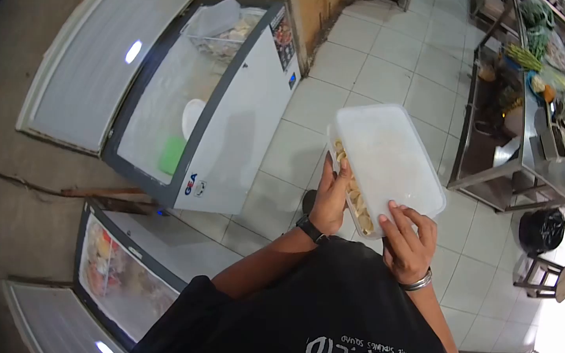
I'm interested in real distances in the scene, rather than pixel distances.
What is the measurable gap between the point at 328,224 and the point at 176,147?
119.3 cm

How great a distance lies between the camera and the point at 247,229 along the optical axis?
155.6 cm

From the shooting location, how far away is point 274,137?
157.8 centimetres

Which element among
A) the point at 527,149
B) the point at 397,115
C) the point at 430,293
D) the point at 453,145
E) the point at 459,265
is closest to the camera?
the point at 430,293

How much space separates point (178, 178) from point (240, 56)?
1.814 ft

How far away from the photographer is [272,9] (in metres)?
0.93

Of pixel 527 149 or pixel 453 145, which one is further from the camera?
pixel 453 145

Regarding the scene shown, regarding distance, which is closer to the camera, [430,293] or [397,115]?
[430,293]

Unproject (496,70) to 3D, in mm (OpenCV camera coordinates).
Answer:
(1498, -797, 1097)

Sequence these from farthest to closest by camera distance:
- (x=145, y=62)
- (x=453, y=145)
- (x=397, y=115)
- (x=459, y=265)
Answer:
(x=453, y=145)
(x=459, y=265)
(x=145, y=62)
(x=397, y=115)

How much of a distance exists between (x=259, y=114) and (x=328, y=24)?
3.480 ft

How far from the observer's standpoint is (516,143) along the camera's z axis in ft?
3.66

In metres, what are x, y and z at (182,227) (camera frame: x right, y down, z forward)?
(-0.690, 0.338, 1.523)

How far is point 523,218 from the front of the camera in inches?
41.84

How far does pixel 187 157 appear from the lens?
2.946 feet

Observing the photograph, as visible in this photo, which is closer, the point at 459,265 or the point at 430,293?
the point at 430,293

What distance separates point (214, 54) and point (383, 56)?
1233 millimetres

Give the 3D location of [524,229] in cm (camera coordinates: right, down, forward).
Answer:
(170.7, 39.3, 104.3)

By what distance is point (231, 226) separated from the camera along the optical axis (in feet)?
5.10

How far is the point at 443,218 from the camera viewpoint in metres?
1.29

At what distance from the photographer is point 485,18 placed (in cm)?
130.2

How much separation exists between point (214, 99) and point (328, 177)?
667 millimetres

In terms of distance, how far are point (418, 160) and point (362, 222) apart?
0.16 metres
